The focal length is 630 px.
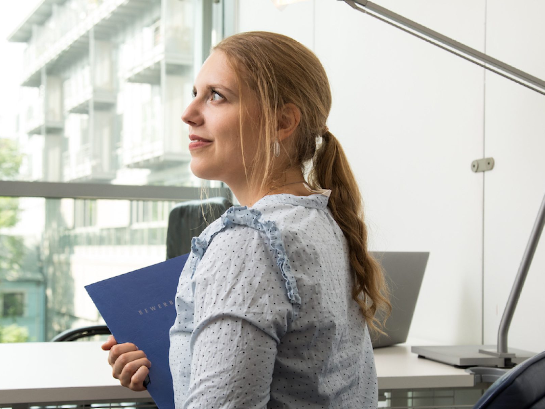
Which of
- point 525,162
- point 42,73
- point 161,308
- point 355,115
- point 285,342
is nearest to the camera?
point 285,342

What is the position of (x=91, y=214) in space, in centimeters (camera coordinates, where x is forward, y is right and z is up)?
(335, -98, -6)

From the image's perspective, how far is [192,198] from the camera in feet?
11.5

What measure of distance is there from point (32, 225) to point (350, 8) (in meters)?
1.93

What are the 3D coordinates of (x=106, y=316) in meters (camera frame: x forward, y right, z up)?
(0.98, -0.26, -0.18)

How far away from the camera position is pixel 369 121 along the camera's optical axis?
2526 mm

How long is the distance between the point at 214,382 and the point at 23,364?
107 cm

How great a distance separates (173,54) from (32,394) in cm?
275

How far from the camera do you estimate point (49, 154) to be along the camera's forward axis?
3.32 m

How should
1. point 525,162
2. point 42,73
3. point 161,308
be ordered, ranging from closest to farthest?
point 161,308
point 525,162
point 42,73

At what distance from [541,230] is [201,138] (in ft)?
3.22

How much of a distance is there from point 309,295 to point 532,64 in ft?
4.40

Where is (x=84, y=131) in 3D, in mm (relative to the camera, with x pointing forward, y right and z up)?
(3452, -1051, 407)

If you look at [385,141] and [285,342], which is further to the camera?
[385,141]

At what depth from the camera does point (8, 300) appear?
3.18 meters

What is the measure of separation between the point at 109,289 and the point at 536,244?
104cm

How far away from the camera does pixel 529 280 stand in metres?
1.73

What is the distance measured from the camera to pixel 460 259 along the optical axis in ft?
6.60

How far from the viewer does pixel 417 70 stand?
2.22 metres

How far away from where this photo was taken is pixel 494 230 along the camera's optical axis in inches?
73.5

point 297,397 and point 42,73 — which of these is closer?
point 297,397

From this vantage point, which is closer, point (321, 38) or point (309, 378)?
point (309, 378)

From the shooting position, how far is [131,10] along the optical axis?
3611mm
